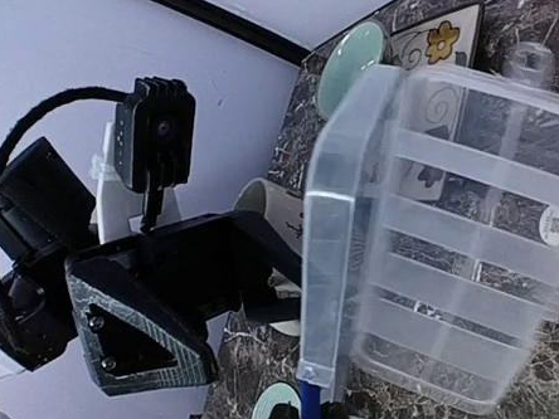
how far away is the card at 438,40 from the camera in this shot
(Unit: centimetres) Just the number.
40.3
which one closer to camera, the spot at 266,47 or the spot at 18,222?
spot at 18,222
I'd like the distance from the camera to the spot at 402,25. (Unit: centimetres) Just the number.
49.6
What's the depth to the spot at 144,239, in centimetres? Just the number.
21.5
What's the z-distance of the spot at 198,3 from the camera, in centimetres? Just the number.
72.2
Please report the distance between the lens and the spot at 224,98. (Unit: centimetres) Just the number.
77.0
